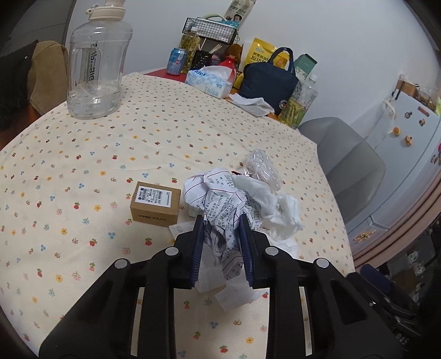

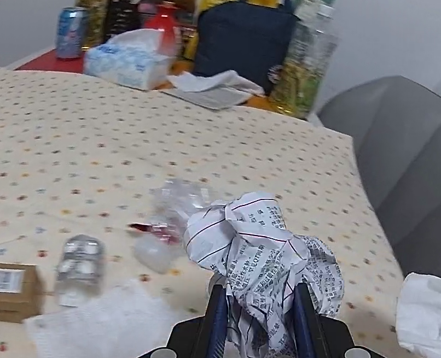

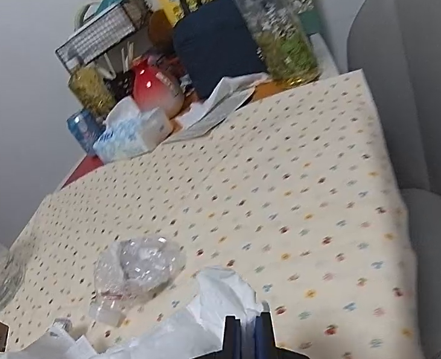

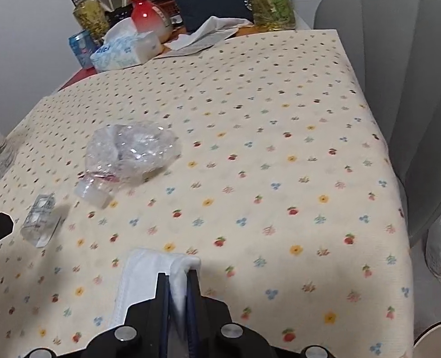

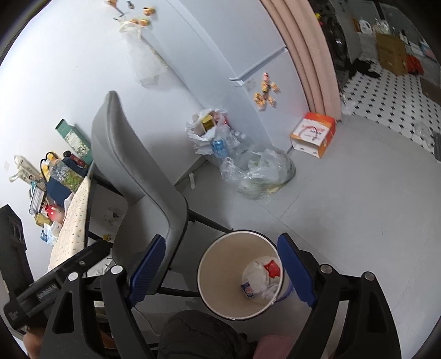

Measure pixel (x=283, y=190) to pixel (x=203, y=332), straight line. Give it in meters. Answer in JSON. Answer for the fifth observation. {"result_m": 0.799}
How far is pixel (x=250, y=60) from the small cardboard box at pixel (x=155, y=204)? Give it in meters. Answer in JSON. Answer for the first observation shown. {"result_m": 0.784}
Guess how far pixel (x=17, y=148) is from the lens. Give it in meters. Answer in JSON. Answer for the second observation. {"result_m": 0.349}
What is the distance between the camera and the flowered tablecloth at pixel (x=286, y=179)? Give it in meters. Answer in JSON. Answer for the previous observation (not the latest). {"result_m": 0.219}
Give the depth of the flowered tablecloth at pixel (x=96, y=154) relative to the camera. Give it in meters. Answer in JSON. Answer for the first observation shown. {"result_m": 0.185}
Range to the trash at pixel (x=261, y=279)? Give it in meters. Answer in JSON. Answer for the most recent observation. {"result_m": 0.539}
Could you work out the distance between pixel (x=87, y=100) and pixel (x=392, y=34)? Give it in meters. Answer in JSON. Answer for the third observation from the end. {"result_m": 0.722}
